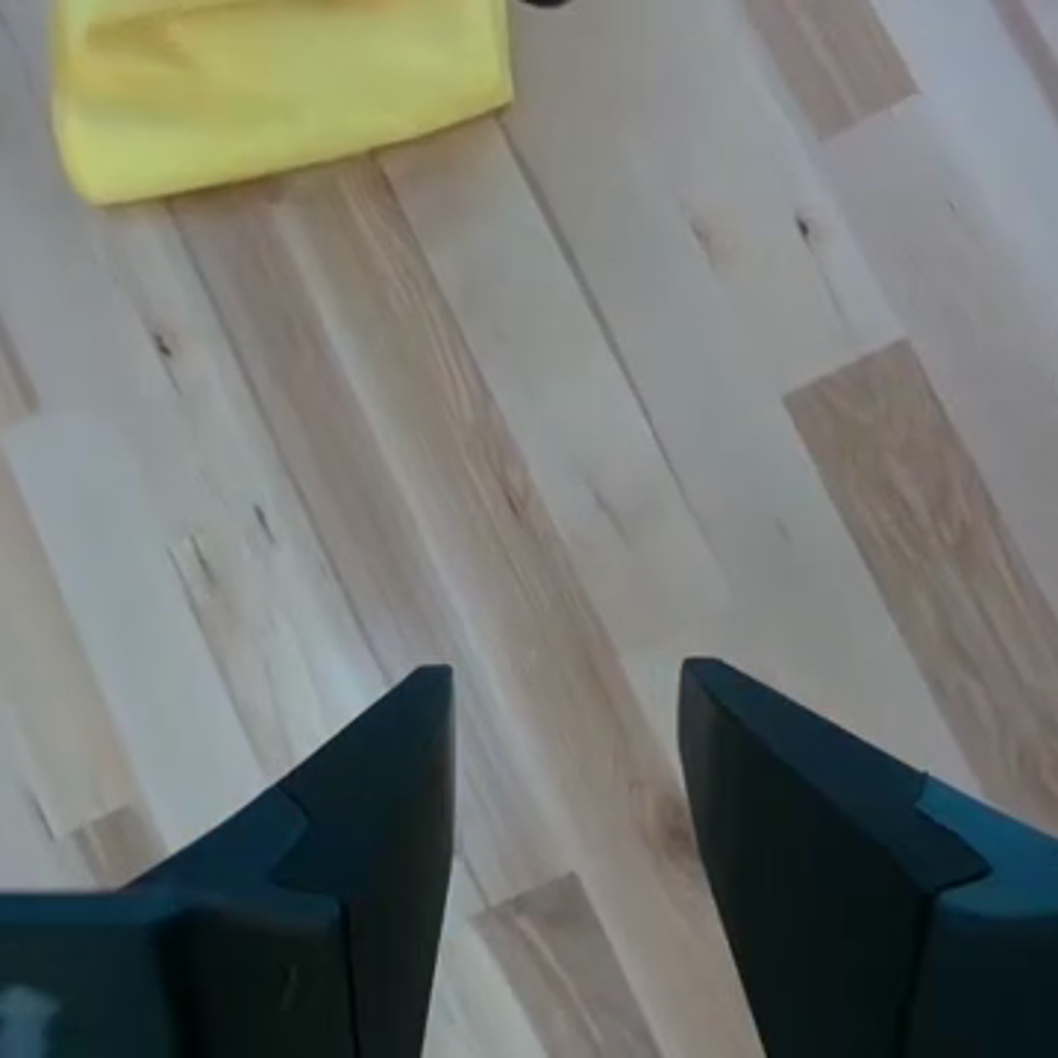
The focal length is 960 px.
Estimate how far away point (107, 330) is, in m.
0.357
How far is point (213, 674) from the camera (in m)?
0.342
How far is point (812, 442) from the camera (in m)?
0.321
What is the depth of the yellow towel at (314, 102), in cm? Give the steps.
Physical size ~ 16.7 cm
Edge pixels: (51, 102), (509, 102)
Size in the image = 509 - 51 = 458 px
Distance from the camera = focal length * physical size / size in the image = 960 * 16.7 / 458 = 35.0 cm
